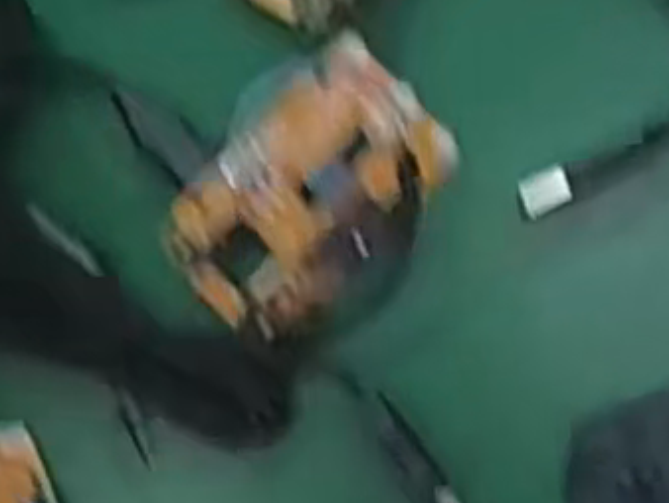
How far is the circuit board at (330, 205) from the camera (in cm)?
37.2
